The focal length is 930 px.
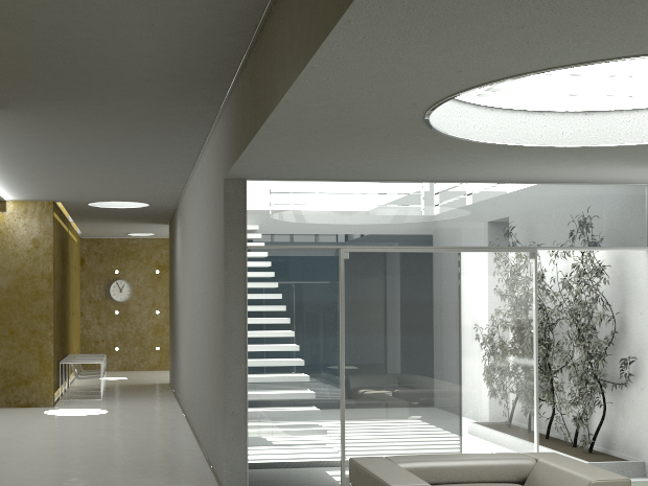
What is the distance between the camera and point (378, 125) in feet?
18.9

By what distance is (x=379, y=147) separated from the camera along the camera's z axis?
655cm

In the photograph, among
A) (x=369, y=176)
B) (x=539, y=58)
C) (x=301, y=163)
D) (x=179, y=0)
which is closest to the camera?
(x=539, y=58)

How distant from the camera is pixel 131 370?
22.4 meters

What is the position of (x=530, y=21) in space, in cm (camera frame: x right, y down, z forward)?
(79, -85, 371)

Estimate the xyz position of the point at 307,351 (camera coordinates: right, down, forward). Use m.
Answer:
(-0.14, 0.94, 8.03)

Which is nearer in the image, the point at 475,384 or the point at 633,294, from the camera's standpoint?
the point at 475,384

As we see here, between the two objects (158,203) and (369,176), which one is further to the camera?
(158,203)

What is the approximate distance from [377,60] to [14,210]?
1144 centimetres

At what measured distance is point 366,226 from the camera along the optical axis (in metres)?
8.21

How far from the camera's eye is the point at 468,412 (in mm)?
8246

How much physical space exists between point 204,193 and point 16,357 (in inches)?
237

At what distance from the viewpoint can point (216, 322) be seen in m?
8.58

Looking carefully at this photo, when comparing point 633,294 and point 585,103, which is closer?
point 585,103

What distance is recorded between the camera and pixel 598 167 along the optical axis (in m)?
7.70

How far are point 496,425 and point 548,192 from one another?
2.14 metres

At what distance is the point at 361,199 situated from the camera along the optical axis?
27.0ft

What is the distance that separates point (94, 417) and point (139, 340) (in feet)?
31.2

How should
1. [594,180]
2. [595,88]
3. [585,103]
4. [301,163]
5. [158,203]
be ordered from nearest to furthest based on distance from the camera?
[595,88] < [585,103] < [301,163] < [594,180] < [158,203]

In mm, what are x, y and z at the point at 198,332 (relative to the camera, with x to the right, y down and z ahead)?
(-1503, 1072, 10955)

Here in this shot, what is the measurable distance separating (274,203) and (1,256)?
786 cm

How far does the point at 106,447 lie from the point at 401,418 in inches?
152

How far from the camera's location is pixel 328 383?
805 cm
